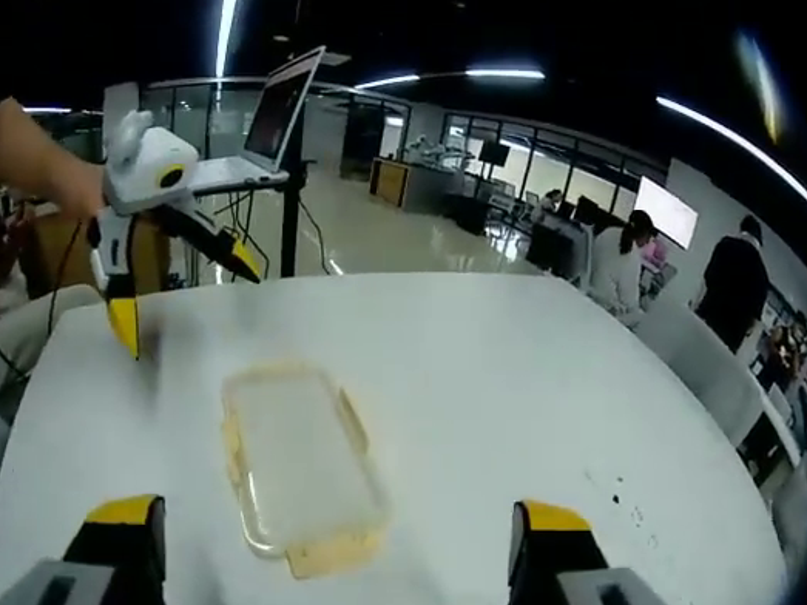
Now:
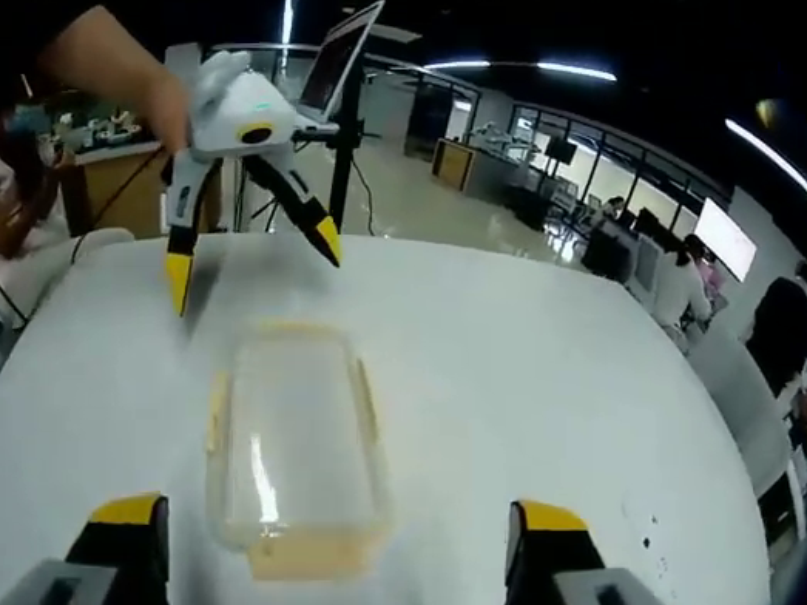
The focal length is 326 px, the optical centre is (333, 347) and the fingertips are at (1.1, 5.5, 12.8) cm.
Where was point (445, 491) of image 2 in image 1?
[432, 483]
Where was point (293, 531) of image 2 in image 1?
[313, 534]
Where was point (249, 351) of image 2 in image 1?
[239, 395]
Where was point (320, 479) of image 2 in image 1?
[325, 489]
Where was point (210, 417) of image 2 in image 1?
[229, 454]
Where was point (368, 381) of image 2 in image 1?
[352, 406]
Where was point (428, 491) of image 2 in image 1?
[417, 485]
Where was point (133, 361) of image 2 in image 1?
[135, 417]
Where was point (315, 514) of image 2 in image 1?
[326, 518]
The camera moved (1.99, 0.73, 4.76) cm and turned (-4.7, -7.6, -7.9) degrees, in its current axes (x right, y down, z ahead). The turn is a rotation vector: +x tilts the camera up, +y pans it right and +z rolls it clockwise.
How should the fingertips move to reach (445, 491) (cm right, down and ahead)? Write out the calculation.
Same point in image 1: (432, 483)
Lens distortion: large, but it mostly cancels out here
Corrected for the turn = (432, 483) rotated by (4.7, 7.6, 7.9) degrees = (459, 473)
Parallax in y = 473 - 491 = -18 px
Pixels from centre = 473 - 347 = 126 px
Depth = (focal length * move down - pixels from centre * move ahead) / parallax = (326 * 0.73 - 126 * 4.76) / (-18) = (237.98 - 599.76) / (-18) = -361.78 / (-18) = 20.1 cm
Right of the camera: about 7.7 cm
Down from the camera: about 10.0 cm
Offset = (right, down, depth) - fingertips = (7.7, 10.0, 20.1) - (1.1, 5.5, 12.8) = (6.6, 4.5, 7.3) cm
Between the fingers? no
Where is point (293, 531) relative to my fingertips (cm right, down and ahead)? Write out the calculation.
Same point in image 1: (313, 534)
Lens distortion: large, but it mostly cancels out here
Corrected for the turn = (313, 534) rotated by (4.7, 7.6, 7.9) degrees = (334, 498)
Parallax in x = 334 - 293 = 41 px
Pixels from centre = 334 - 333 = 1 px
Depth = (focal length * move right - pixels from centre * move ahead) / parallax = (326 * 1.99 - 1 * 4.76) / 41 = (648.74 - 4.76) / 41 = 643.98 / 41 = 15.7 cm
Right of the camera: about -2.2 cm
Down from the camera: about 10.1 cm
Offset = (right, down, depth) - fingertips = (-2.2, 10.1, 15.7) - (1.1, 5.5, 12.8) = (-3.3, 4.6, 2.9) cm
Between the fingers? no
